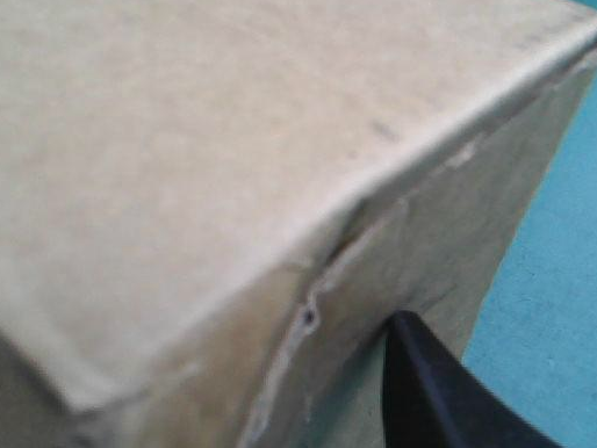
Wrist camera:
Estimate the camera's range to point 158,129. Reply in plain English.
Point 158,129 sits 0.079 m from the camera.
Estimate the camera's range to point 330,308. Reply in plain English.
Point 330,308 sits 0.086 m from the camera.
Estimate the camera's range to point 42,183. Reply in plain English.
Point 42,183 sits 0.069 m from the camera.
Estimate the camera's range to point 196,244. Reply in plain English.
Point 196,244 sits 0.066 m from the camera.
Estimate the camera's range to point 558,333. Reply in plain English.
Point 558,333 sits 0.239 m from the camera.
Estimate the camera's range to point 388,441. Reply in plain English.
Point 388,441 sits 0.114 m from the camera.
